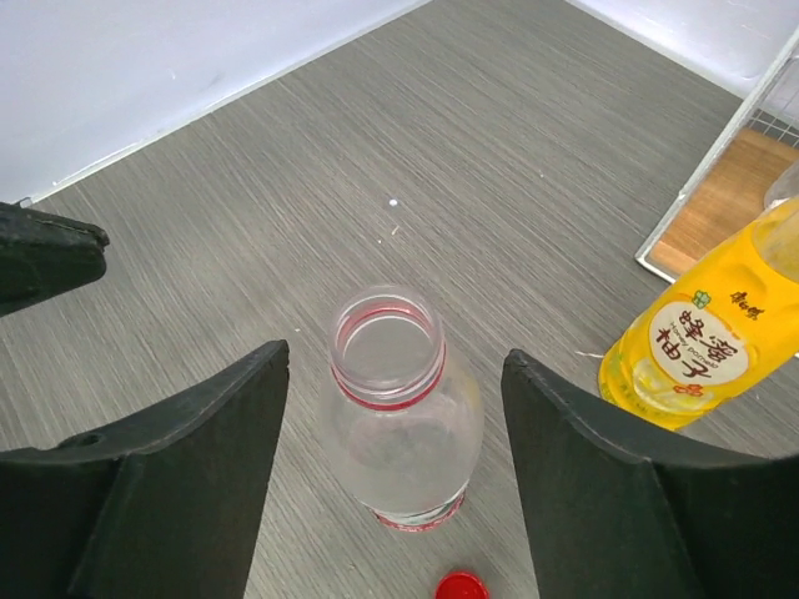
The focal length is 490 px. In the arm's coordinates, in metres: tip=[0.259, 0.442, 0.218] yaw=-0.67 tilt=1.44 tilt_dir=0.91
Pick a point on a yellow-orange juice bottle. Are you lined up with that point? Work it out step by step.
Yellow-orange juice bottle: pixel (719, 330)
Spot straight below the gripper: (392, 357)
Offset right in the image ≈ 0.144 m
Offset up in the image ≈ 0.041 m
Image right, in the arm's axes = (cos(yaw), sin(yaw)) = (cos(-0.67), sin(-0.67)) = (0.784, -0.621)
Image up, in the arm's axes = (-sin(yaw), cos(yaw)) = (0.621, 0.784)
Move = offset right · image right + offset up · image up = 0.144 · (0.784, -0.621) + 0.041 · (0.621, 0.784) = (0.138, -0.057) m
Target = tip + move = (0.259, 0.442) + (0.138, -0.057) = (0.397, 0.385) m
Distance to move = √(0.138² + (-0.057)²) = 0.149 m
Lined up (within 0.02 m)? 0.149 ≥ 0.02, so no
